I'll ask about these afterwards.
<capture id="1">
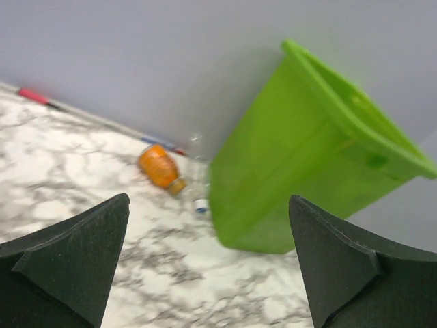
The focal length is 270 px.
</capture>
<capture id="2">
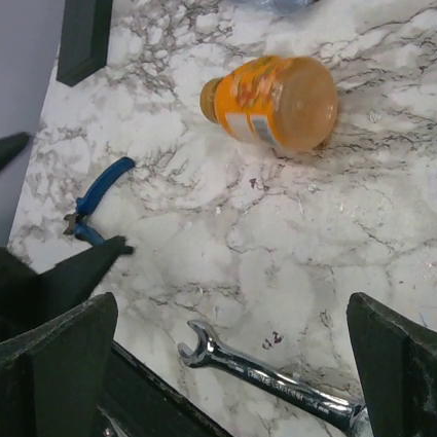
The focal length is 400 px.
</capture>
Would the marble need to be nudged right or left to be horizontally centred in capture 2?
left
